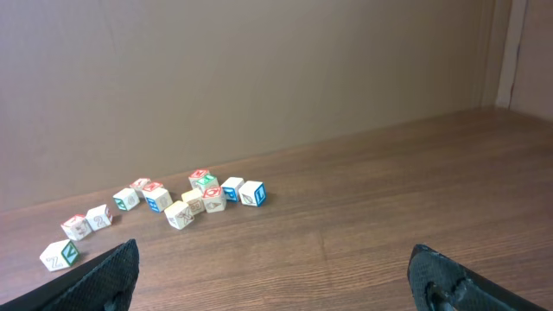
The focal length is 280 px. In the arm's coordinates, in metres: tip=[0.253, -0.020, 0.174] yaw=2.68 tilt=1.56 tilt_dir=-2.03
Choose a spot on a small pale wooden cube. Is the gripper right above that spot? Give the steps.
Small pale wooden cube: at (58, 257)
Spot straight below the gripper: below the picture
Offset right in the picture ≈ -0.350 m
Offset up in the picture ≈ 0.223 m
Picture right, in the arm's axes = (cos(yaw), sin(yaw)) = (cos(2.68), sin(2.68)) = (-0.895, 0.445)
Picture up, in the arm's axes = (-sin(yaw), cos(yaw)) = (-0.445, -0.895)
Move = offset right × picture right + offset up × picture up = -0.350 × (-0.895, 0.445) + 0.223 × (-0.445, -0.895) = (0.214, -0.355) m
New position = tip + move = (0.253, -0.020) + (0.214, -0.355) = (0.467, -0.375) m
Distance to move = √(0.214² + (-0.355)²) = 0.415 m
Lined up (within 0.02 m)? 0.415 ≥ 0.02, so no
